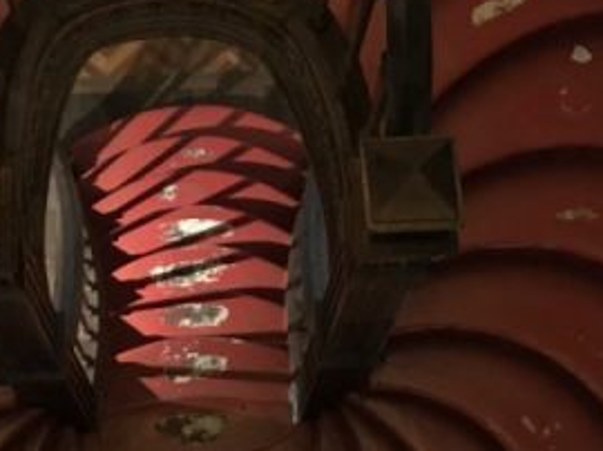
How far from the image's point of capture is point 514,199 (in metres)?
3.30

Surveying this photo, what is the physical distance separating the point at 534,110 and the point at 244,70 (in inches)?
61.4

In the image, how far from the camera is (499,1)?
3.28 meters

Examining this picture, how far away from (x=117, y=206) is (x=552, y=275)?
7.05 feet

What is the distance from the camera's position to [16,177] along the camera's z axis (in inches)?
107

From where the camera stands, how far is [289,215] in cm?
482

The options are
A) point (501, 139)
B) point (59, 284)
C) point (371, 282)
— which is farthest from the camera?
point (59, 284)

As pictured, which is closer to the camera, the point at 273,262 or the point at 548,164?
the point at 548,164

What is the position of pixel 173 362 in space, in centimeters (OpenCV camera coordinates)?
(-51, 54, 458)

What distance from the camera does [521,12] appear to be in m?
3.26

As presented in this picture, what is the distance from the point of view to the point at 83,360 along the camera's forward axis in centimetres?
429

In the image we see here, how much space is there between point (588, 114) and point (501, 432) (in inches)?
35.6

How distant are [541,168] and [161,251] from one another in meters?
2.03

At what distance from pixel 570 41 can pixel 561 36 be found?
0.03 meters

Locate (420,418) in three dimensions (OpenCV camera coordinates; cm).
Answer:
(34, 55, 331)

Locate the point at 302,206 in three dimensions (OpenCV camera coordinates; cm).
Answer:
(0, -8, 464)

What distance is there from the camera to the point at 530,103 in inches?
128

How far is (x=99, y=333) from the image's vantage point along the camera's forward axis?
4.67 meters

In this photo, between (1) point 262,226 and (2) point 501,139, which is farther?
(1) point 262,226

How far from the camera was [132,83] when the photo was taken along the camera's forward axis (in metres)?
4.50

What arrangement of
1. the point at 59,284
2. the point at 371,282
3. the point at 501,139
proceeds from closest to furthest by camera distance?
the point at 371,282, the point at 501,139, the point at 59,284

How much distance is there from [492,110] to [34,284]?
1.35m

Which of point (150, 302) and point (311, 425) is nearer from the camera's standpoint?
point (311, 425)
